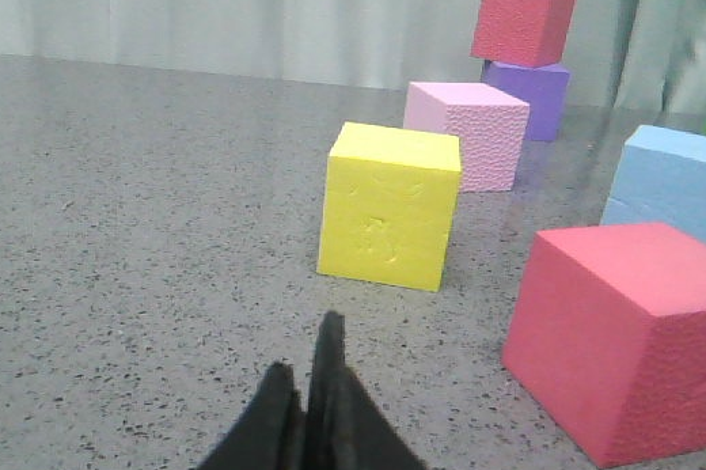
The yellow cube at [393, 179] measures 5.9 centimetres across.
The red cube at [523, 23] lies at roughly 55.7 centimetres from the camera.
Between the yellow cube at [393, 179] and the pink cube at [629, 340], the lens is nearest to the pink cube.
